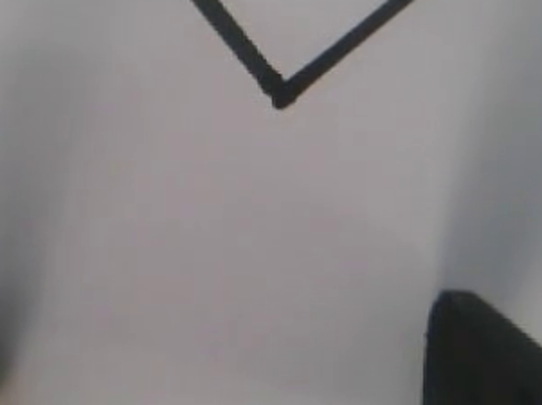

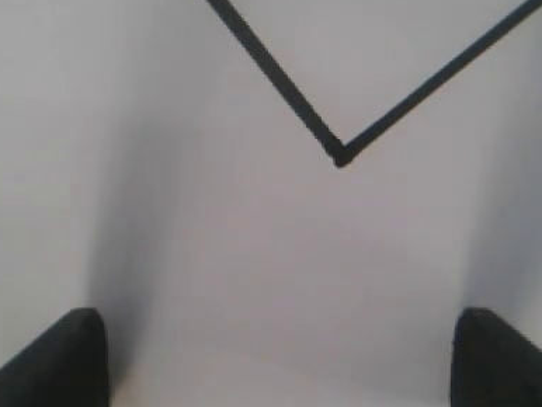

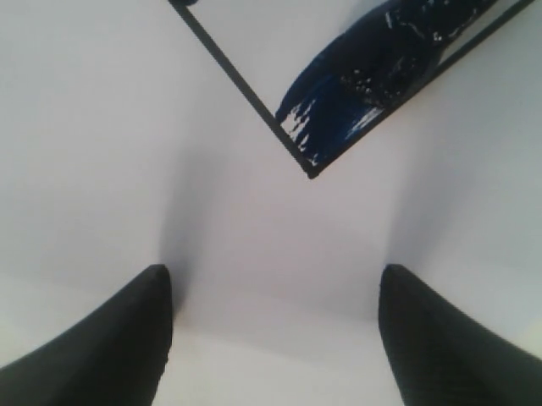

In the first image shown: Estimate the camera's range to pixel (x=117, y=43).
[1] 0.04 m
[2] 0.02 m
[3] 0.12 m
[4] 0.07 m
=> 3
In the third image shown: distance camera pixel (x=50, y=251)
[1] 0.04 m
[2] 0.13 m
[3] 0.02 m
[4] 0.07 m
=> 2
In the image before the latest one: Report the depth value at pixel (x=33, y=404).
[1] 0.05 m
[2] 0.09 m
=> 2
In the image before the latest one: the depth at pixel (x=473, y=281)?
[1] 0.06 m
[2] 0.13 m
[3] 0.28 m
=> 2
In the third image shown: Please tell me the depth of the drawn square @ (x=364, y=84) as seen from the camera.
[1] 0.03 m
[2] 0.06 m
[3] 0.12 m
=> 3
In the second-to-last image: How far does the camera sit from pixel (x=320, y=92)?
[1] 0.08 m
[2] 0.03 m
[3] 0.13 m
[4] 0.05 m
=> 3
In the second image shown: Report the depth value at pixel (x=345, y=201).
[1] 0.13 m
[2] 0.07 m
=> 1
